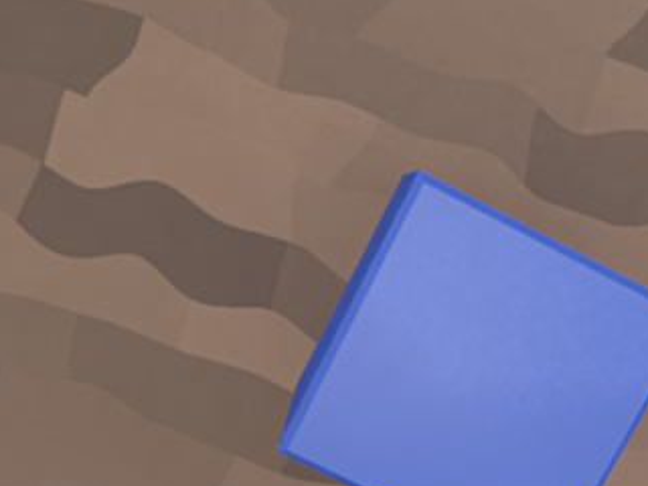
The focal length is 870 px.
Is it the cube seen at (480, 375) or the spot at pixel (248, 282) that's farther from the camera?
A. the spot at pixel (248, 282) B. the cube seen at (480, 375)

A

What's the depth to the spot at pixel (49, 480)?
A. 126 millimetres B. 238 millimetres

A

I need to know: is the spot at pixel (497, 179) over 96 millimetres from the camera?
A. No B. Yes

B

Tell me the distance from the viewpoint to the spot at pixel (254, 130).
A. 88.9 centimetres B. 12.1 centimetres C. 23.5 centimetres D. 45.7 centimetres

B

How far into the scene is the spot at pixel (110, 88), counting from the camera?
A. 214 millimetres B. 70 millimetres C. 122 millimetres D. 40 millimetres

C

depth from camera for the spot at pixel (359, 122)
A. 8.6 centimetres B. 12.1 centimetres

B

